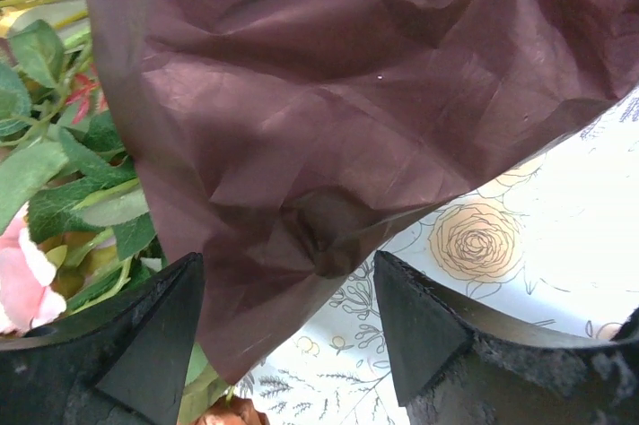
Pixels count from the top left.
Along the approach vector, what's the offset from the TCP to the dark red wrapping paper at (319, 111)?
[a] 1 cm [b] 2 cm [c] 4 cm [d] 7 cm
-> b
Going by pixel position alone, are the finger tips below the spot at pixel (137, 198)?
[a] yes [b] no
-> a
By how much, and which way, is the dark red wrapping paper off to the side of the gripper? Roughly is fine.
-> 1 cm right
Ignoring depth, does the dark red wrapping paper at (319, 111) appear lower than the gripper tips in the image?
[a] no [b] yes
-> a
